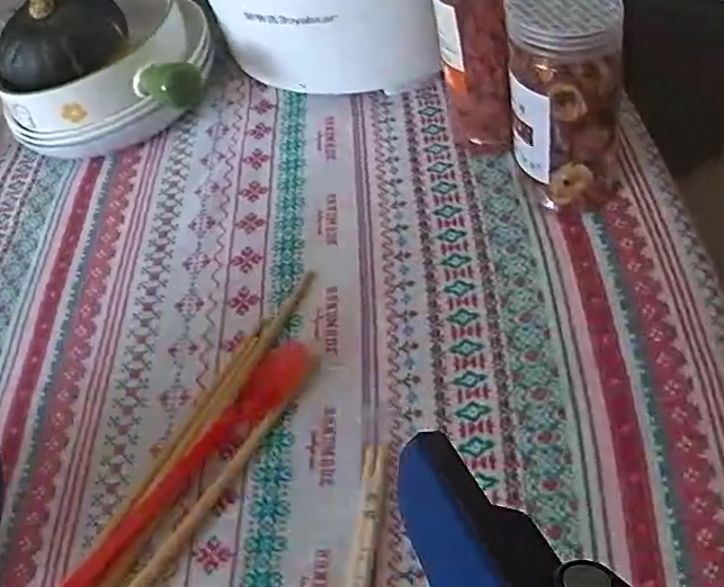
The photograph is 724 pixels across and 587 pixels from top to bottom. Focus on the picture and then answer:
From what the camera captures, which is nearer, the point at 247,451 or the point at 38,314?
the point at 247,451

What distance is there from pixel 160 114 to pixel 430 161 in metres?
0.186

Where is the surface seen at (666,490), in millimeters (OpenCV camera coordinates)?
(131, 81, 265)

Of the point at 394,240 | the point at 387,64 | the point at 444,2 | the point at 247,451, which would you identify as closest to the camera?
the point at 247,451

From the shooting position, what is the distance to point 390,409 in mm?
316

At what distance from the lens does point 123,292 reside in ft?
1.265

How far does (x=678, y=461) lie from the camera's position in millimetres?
271

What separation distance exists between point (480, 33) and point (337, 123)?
0.134m

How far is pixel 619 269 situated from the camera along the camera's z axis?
340mm

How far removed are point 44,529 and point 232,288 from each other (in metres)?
0.163

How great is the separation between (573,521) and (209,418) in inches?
6.77

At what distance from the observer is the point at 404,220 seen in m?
0.384

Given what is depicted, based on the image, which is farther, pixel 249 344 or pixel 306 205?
pixel 306 205

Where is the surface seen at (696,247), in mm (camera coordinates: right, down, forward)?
(181, -22, 341)

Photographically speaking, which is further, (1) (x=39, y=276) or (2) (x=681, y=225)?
(1) (x=39, y=276)

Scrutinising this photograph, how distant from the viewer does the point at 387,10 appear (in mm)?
392

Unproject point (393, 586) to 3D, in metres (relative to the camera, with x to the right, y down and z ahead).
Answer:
(0.017, 0.117, 0.262)

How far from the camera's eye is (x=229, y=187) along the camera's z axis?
0.425 meters

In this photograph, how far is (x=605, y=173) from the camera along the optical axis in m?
0.353

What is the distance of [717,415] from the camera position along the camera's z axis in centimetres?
27.9

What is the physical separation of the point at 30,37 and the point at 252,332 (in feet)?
0.866

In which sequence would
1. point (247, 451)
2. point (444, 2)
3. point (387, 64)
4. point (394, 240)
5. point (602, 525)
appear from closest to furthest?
point (602, 525) < point (247, 451) < point (444, 2) < point (394, 240) < point (387, 64)

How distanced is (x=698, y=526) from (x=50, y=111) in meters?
0.440
